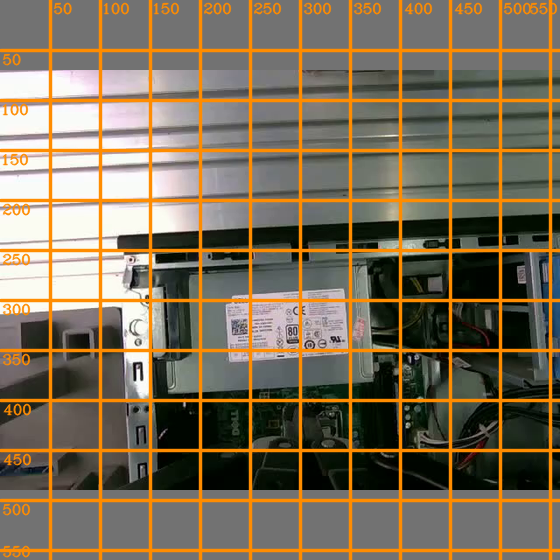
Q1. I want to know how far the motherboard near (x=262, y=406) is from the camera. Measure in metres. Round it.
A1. The camera is 0.36 m from the motherboard near (x=262, y=406).

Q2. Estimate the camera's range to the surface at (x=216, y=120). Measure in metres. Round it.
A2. Depth: 0.38 m.

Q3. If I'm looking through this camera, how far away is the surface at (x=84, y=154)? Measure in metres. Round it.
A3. Maybe 0.38 m.

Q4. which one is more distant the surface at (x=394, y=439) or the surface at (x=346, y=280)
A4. My answer is the surface at (x=394, y=439).

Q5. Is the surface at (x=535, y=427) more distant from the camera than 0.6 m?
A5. no

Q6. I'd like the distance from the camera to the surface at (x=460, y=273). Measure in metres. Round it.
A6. It's roughly 0.32 m from the lens.

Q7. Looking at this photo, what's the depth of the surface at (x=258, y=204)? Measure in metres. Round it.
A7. Estimated at 0.38 m.

